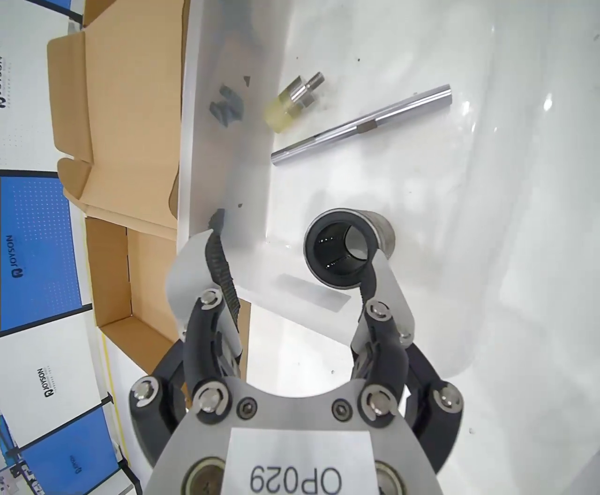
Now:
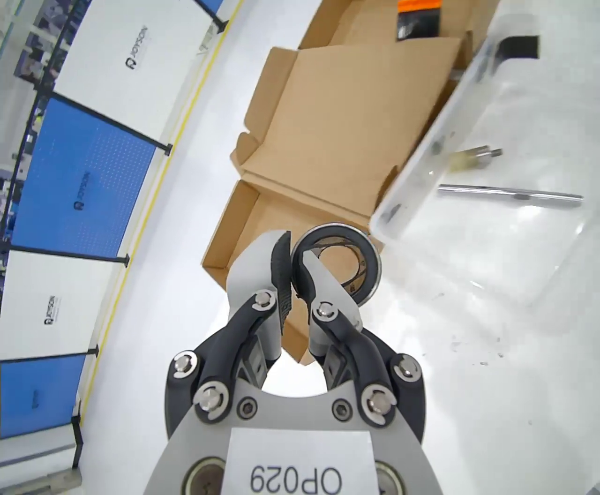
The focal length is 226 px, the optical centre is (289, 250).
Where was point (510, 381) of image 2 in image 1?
hidden
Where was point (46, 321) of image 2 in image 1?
[46, 394]
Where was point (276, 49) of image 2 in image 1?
[53, 42]
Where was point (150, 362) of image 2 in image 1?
hidden
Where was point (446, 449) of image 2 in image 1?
hidden
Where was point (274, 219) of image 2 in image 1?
[147, 246]
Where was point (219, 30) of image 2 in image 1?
[81, 25]
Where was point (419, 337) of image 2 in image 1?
[318, 350]
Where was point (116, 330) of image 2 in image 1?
[117, 373]
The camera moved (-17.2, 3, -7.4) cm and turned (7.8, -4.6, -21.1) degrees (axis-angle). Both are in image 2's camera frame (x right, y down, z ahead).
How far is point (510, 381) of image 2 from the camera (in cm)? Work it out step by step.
In image 1: hidden, so can't triangulate
Estimated depth ≈ 23.5 cm
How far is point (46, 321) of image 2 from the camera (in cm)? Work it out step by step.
In image 1: (46, 394)
Lens distortion: too large to triangulate
Estimated depth ≈ 215.2 cm
